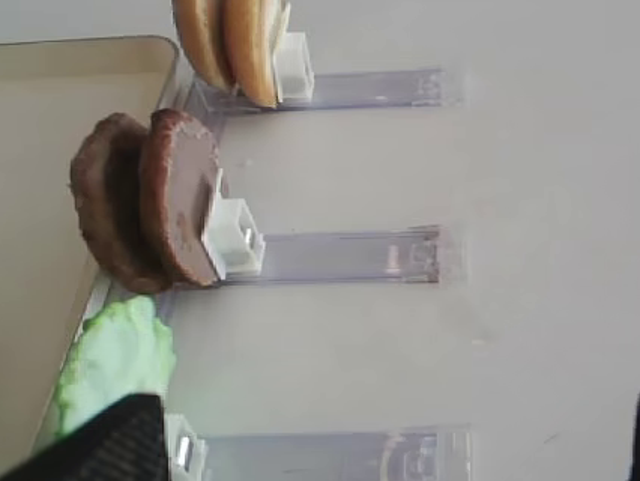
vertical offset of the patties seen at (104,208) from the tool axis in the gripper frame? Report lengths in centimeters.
down: 2.5 centimeters

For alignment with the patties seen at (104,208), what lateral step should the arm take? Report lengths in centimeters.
left: 13.8 centimeters

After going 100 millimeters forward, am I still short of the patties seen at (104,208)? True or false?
true

